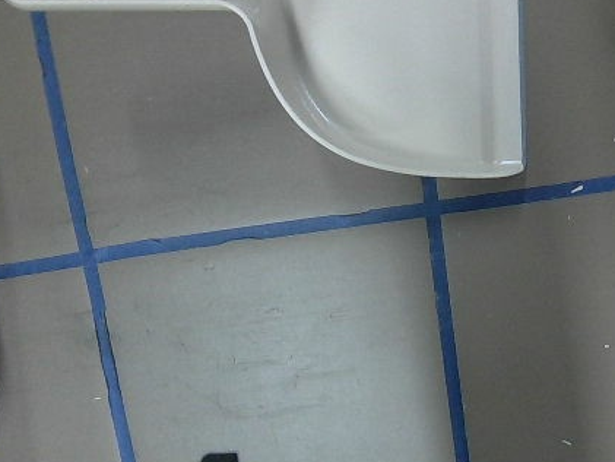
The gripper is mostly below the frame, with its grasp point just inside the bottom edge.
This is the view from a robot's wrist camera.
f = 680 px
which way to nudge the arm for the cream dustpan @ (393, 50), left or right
From what I can see, left.
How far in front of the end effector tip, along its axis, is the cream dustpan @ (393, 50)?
Still 31.6 cm.
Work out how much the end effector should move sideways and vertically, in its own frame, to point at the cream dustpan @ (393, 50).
You'd move 1.7 cm to the left and 13.5 cm up.
